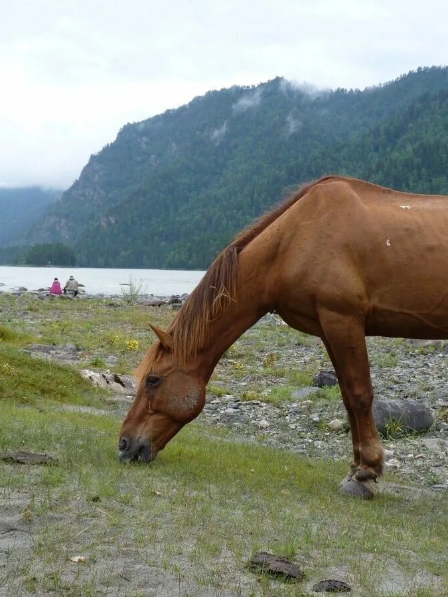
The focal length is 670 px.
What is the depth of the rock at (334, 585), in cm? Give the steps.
Opposite edges: (313, 586), (350, 586)
Real size ≈ 20.6 cm
Apparent size = 350 − 313 = 37 px
Distance = focal length × real size ÷ apparent size = 670 × 20.6 ÷ 37 = 373.0 cm
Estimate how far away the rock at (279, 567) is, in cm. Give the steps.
Opposite edges: (250, 559), (304, 574)
Real size ≈ 32.4 cm
Apparent size = √((304 − 250)² + (574 − 559)²) = 56 px
Distance = focal length × real size ÷ apparent size = 670 × 32.4 ÷ 56 = 387.6 cm
